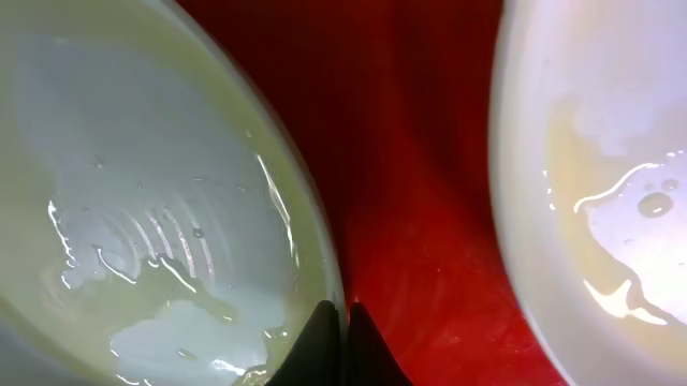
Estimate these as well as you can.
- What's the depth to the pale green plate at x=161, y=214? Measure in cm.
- Approximately 10.8 centimetres
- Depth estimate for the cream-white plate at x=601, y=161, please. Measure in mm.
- Approximately 70 millimetres
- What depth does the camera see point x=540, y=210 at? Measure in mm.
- Approximately 77 millimetres
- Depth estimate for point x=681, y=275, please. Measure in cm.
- Approximately 7.5 centimetres
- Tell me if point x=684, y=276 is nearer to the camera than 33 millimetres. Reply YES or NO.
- NO
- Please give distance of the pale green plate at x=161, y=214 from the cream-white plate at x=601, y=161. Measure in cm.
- Approximately 11.6 centimetres
